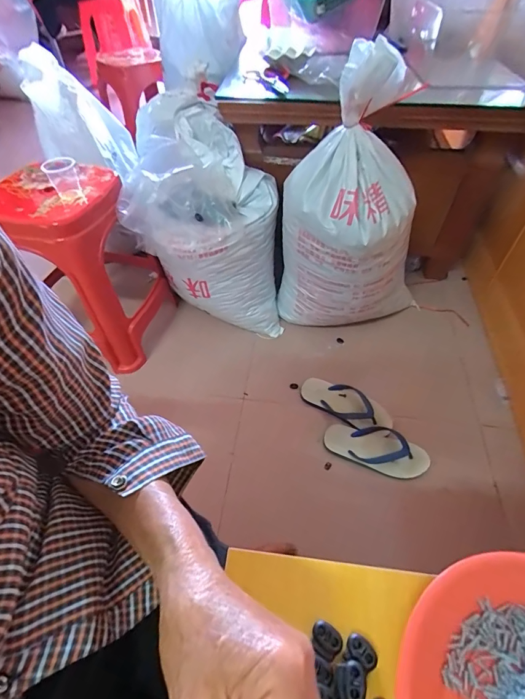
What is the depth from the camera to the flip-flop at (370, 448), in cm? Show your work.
Edges: (327, 428), (428, 469)
Real size parallel to the image plane ≈ 25.8 cm
Size in the image = √((428 - 327)² + (469 - 428)²) = 109 px
Focal length ≈ 370 px
Depth = focal length × real size / size in the image = 370 × 25.8 / 109 = 87.6 cm
